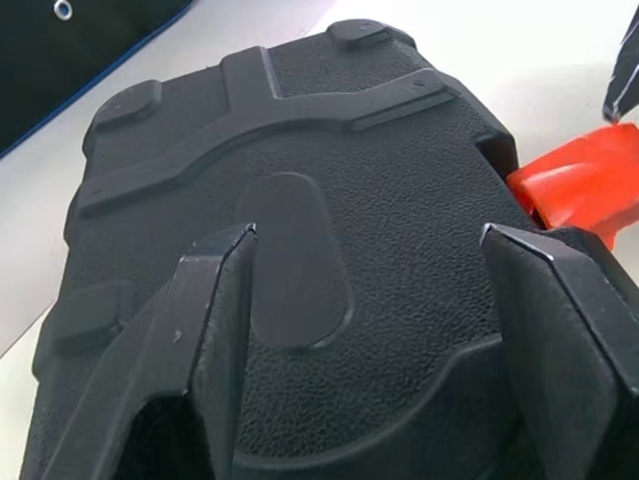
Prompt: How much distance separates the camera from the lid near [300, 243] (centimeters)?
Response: approximately 14.1 centimeters

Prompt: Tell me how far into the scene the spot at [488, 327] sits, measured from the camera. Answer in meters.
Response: approximately 0.111 meters

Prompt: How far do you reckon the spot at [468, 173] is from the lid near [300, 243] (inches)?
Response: approximately 2.0 inches

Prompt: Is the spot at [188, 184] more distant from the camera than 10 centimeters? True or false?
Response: true

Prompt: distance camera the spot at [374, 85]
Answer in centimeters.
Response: approximately 18.2 centimeters

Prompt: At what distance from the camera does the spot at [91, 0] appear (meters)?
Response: approximately 0.368 meters

